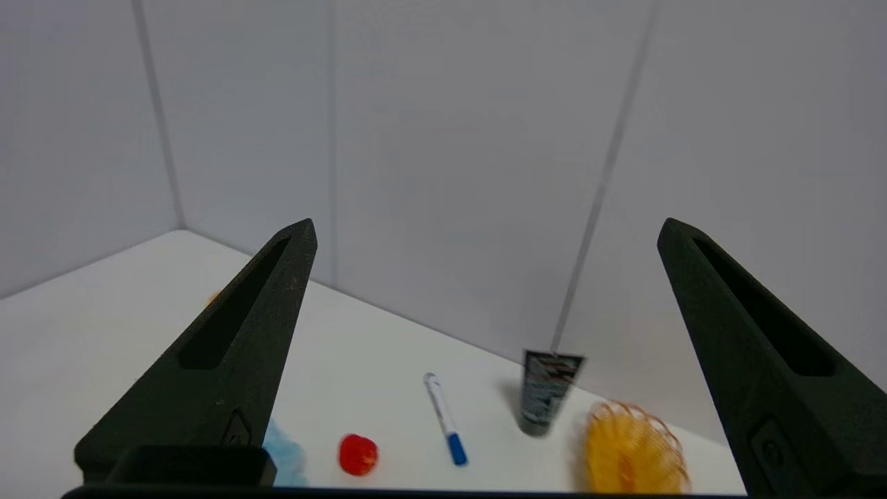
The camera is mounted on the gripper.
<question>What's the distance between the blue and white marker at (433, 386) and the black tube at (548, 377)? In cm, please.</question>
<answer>17.2 centimeters</answer>
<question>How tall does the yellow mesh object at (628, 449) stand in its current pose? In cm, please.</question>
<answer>4.6 centimeters</answer>
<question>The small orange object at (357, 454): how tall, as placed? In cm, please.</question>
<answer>3.3 centimeters</answer>
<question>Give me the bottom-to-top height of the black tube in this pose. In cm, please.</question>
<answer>12.2 centimeters</answer>
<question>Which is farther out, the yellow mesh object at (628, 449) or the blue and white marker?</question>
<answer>the blue and white marker</answer>
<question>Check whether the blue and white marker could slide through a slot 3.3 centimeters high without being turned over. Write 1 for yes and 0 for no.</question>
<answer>1</answer>
